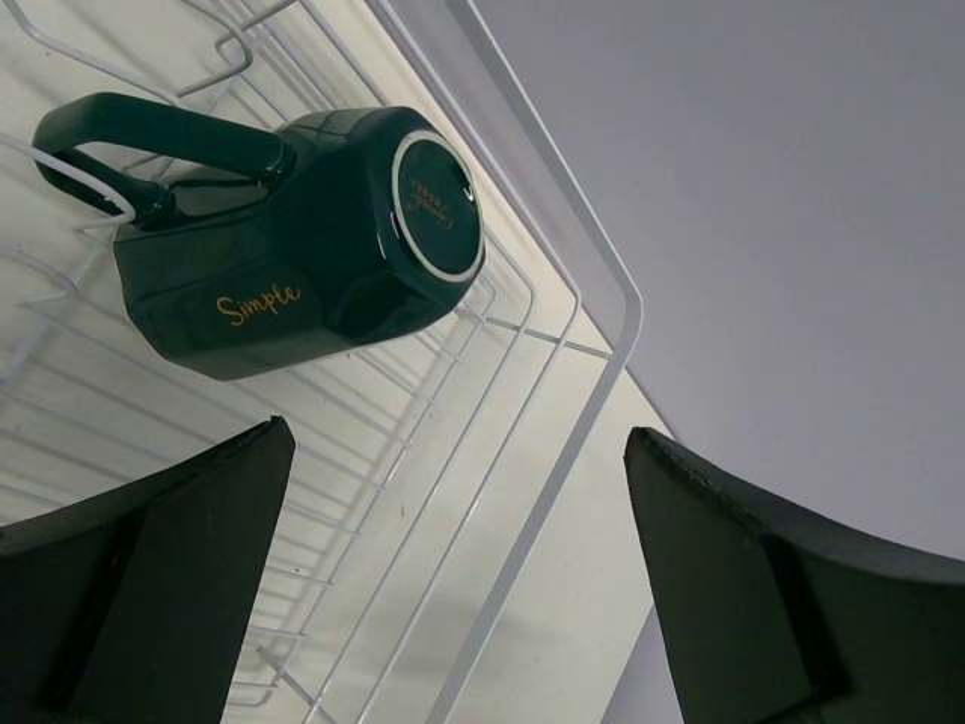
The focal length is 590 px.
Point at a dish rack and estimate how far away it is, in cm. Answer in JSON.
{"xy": [441, 436], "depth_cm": 39.6}
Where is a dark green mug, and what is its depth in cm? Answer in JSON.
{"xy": [320, 237], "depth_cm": 16.1}
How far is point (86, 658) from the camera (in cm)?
7.4
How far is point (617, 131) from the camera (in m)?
0.296
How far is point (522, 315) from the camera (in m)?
0.428
